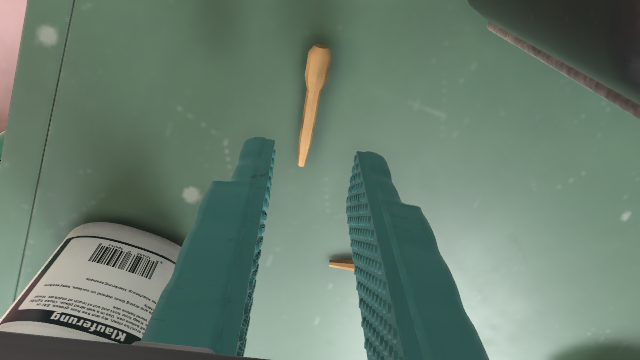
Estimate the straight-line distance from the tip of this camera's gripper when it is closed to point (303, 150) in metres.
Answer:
0.041

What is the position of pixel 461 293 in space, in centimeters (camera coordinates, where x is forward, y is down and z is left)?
(28.6, 5.8, -7.3)

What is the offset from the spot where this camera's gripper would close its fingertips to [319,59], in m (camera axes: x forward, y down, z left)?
(0.018, -0.047, -0.003)

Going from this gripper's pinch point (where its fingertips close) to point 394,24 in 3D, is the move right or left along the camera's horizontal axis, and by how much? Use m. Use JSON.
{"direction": "right", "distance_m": 0.034}

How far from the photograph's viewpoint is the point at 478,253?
277 mm

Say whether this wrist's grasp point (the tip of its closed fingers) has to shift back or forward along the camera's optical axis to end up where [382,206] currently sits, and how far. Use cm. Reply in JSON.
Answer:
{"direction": "back", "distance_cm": 4.9}

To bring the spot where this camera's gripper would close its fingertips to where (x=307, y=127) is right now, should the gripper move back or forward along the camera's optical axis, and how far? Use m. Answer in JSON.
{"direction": "forward", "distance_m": 0.034}

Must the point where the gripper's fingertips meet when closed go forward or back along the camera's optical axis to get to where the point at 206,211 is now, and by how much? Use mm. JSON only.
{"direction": "back", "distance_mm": 68}

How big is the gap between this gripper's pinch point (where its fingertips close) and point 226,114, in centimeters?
6.0

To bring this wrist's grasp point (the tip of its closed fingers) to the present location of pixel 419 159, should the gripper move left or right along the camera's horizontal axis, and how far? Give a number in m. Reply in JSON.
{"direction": "right", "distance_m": 0.049}

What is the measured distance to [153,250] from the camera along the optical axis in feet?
0.839

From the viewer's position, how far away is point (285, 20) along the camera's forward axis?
0.229 m

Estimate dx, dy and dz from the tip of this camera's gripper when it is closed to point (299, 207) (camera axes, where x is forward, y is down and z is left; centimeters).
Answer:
(5.7, 1.5, 0.7)

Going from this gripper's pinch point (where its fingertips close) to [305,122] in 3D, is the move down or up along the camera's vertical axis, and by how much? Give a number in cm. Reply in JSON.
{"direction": "up", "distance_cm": 2.3}

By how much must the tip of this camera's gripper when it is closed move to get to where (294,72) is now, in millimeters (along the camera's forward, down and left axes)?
(30, -44, 8)

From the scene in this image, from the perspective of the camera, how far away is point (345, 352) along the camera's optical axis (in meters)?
0.302

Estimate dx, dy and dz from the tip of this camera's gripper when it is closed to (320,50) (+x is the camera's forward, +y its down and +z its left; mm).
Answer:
(17, -50, -3)

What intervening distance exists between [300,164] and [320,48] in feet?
0.177
